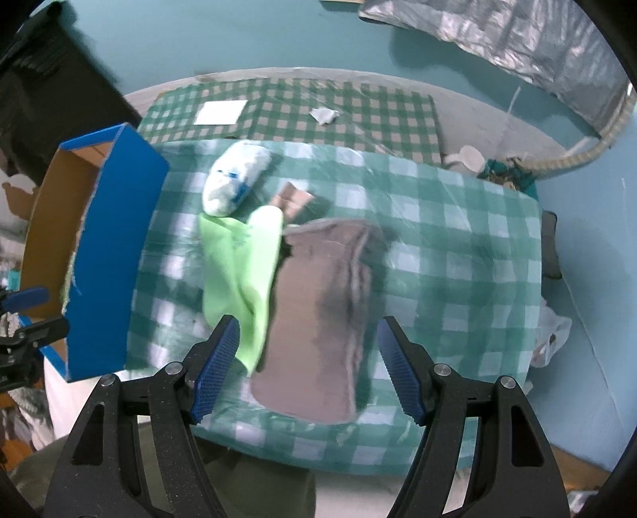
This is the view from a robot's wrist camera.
Query: Judging by depth only, is pixel column 404, row 184 nearer to the viewer than pixel column 272, row 356?
Result: nope
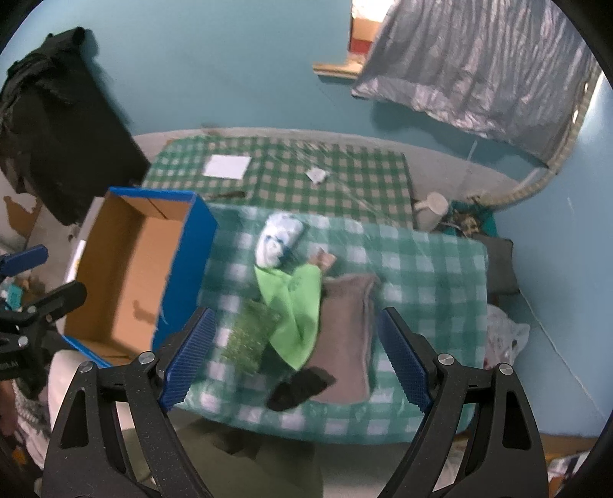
Query: Judging by depth only, is pixel column 407, row 62 nearer to the viewer than pixel column 374, row 119?
Result: yep
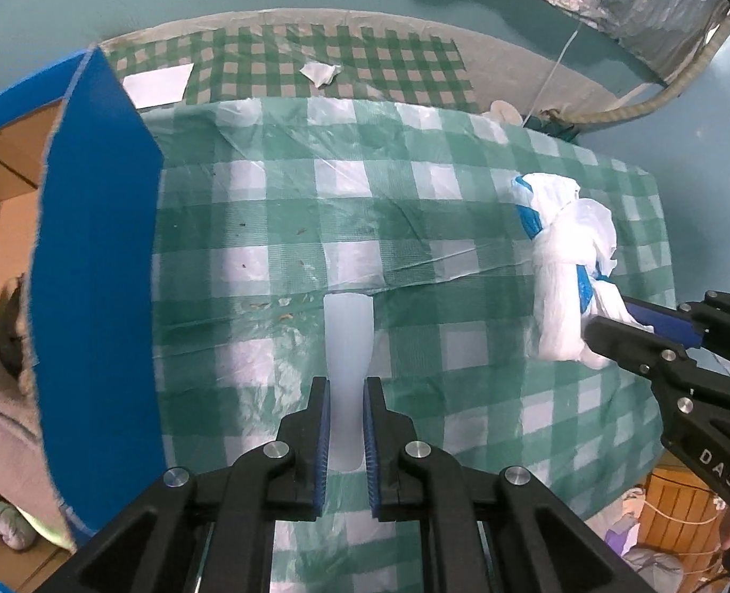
Query: Judging by depth only, is pixel column 133, row 309 nearer to the viewer than pixel column 444, row 57?
Result: yep
